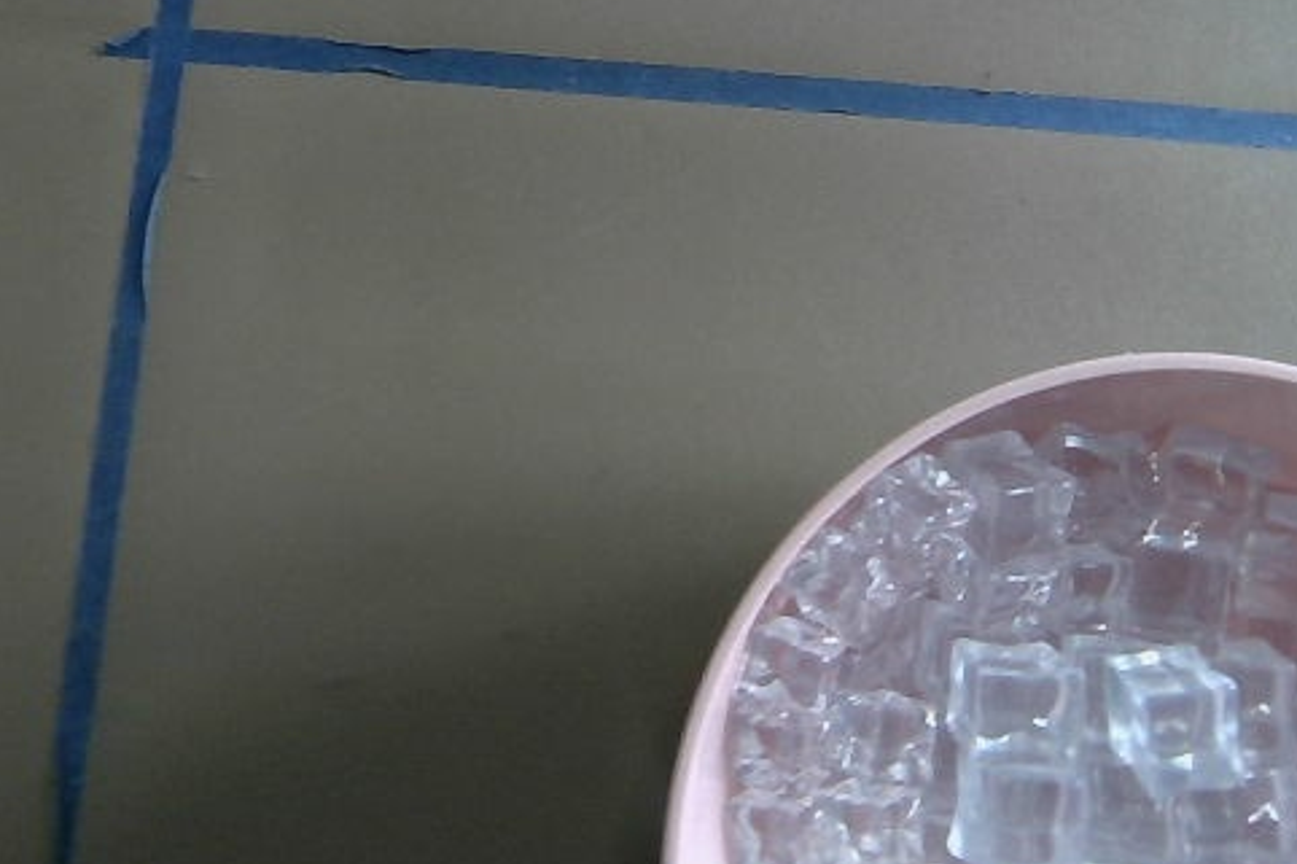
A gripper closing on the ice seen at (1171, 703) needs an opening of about 3.0 cm.
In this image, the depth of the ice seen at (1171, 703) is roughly 28.0 cm.
